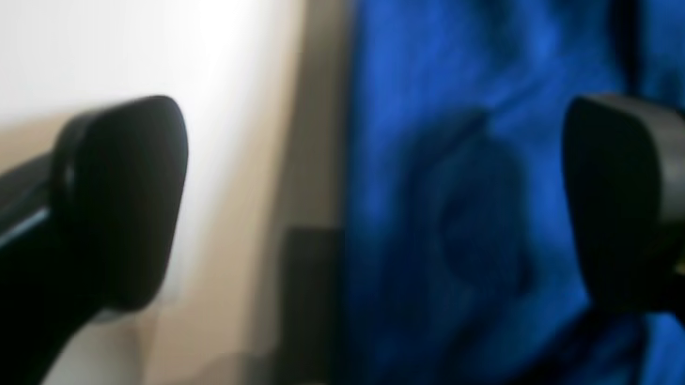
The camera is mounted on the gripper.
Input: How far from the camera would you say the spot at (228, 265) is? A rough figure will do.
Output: About 13 cm.
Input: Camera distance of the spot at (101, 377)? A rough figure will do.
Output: Somewhere near 12 cm.
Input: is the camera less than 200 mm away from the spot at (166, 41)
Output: Yes.
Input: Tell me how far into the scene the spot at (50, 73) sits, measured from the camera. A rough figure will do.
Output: The depth is 12 cm.
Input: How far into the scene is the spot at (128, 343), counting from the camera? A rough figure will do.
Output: Around 12 cm.
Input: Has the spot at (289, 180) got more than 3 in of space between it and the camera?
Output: Yes.
